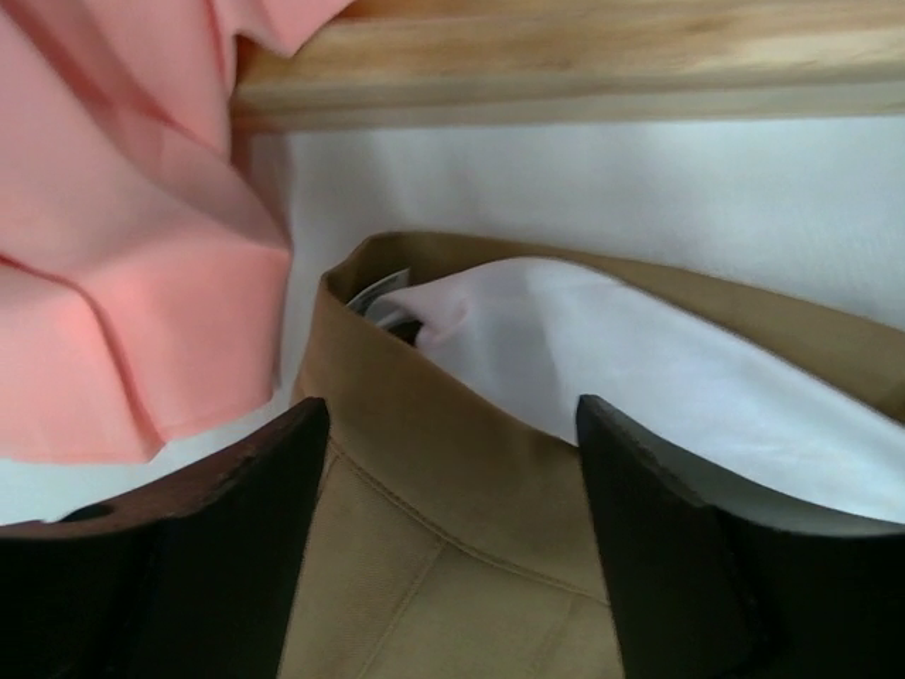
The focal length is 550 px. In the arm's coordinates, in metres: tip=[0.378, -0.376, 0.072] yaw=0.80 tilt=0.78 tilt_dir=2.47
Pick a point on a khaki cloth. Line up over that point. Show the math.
Khaki cloth: pixel (450, 566)
Where the gripper would land: (444, 400)
Gap right in the image ≈ 0.002 m
Gap up in the image ≈ -0.044 m
Image right, in the arm's axes = (cos(yaw), sin(yaw)) = (cos(0.80), sin(0.80)) = (0.697, 0.717)
Image up, in the arm's axes = (-sin(yaw), cos(yaw)) = (-0.717, 0.697)
Move = gap right * image right + gap up * image up = 0.002 * (0.697, 0.717) + (-0.044) * (-0.717, 0.697) = (0.033, -0.029) m
Target = tip + move = (0.378, -0.376) + (0.033, -0.029) = (0.411, -0.405) m
Length of the move = sqrt(0.033^2 + (-0.029)^2) = 0.044 m
Already lined up (within 0.02 m)? 0.044 >= 0.02, so no
